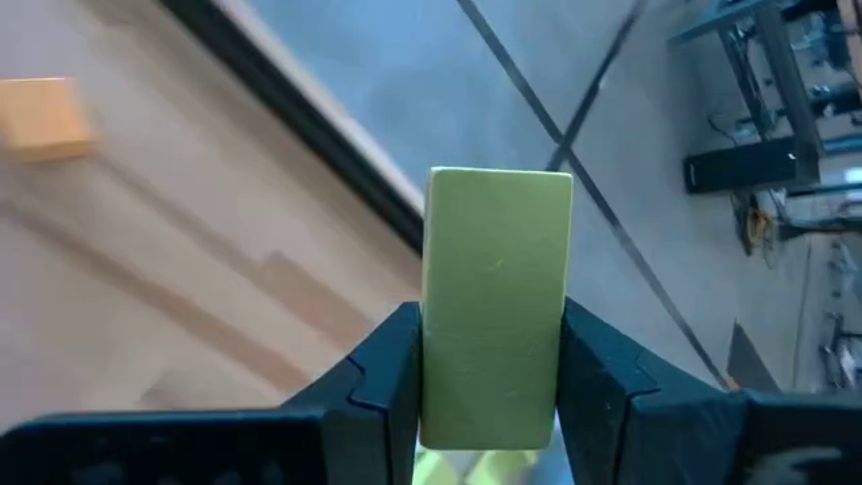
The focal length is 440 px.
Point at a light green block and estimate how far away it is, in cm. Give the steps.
Pixel: (499, 210)
Edges: (486, 449), (500, 172)
Apparent size = sqrt((500 - 486)**2 + (449 - 172)**2) = 277 px
True size ~ 5.8 cm
Distance from the camera = focal length * true size / apparent size = 440 * 5.8 / 277 = 9.2 cm
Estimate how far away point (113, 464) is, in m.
0.037
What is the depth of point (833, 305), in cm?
395.0
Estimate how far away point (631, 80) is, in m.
2.411
